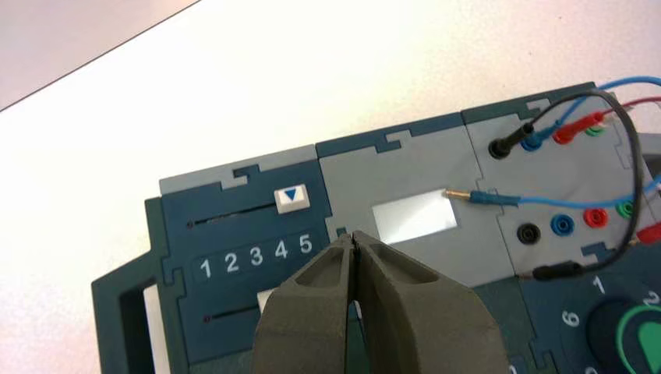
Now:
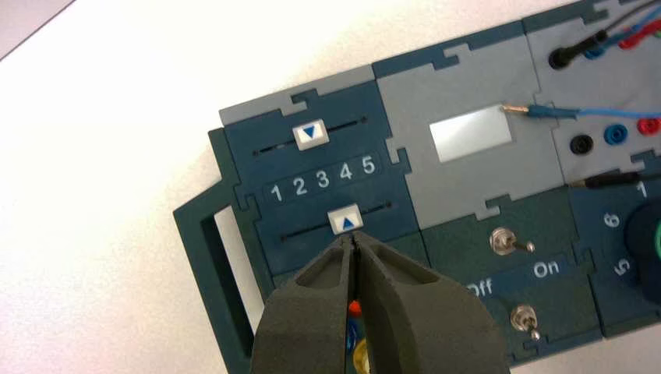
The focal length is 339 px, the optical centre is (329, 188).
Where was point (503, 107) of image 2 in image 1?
[445, 191]
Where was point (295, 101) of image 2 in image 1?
[236, 175]
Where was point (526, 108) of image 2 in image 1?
[468, 193]
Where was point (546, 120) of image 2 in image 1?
[490, 207]
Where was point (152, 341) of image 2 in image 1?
out of view
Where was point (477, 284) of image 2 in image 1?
out of view
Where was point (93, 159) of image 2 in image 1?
[41, 224]
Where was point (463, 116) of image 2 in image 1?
[406, 199]
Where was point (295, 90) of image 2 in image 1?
[237, 165]
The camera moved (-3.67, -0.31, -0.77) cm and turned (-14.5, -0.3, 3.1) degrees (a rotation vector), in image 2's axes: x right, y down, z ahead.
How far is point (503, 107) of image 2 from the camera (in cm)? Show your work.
Same point in image 1: (445, 191)
Lens distortion: small
Corrected for the turn = (445, 191) rotated by (14.5, 0.3, -3.1) degrees = (448, 97)
Shift in x = 448 - 503 = -55 px
Pixels from centre = 448 - 329 = 119 px
Depth = (focal length × move right - pixels from centre × move ahead) / shift = (339 × (-3.67) - 119 × (-0.77)) / (-55) = (-1244.13 - (-91.63)) / (-55) = -1152.5 / (-55) = 21.0 cm
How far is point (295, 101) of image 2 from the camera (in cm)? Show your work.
Same point in image 1: (236, 175)
Lens distortion: small
Corrected for the turn = (236, 175) rotated by (14.5, 0.3, -3.1) degrees = (231, 92)
Shift in x = 231 - 295 = -64 px
Pixels from centre = 231 - 329 = -98 px
Depth = (focal length × move right - pixels from centre × move ahead) / shift = (339 × (-3.67) - (-98) × (-0.77)) / (-64) = (-1244.13 - 75.46) / (-64) = -1319.59 / (-64) = 20.6 cm
